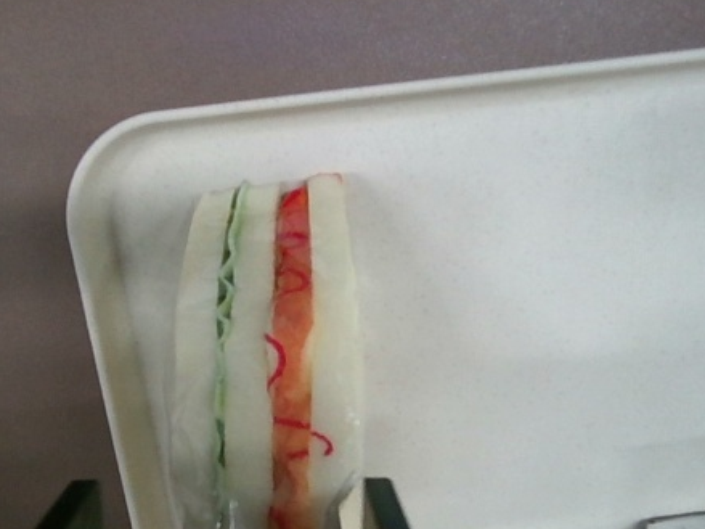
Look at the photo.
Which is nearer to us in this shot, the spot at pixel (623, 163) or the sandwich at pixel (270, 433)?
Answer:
The sandwich at pixel (270, 433).
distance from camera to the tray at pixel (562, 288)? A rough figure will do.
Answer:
215 mm.
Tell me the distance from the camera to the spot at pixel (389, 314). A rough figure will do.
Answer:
215 mm.
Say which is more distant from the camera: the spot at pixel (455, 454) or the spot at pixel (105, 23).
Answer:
The spot at pixel (455, 454).
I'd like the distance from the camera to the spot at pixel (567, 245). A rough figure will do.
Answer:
212 mm.
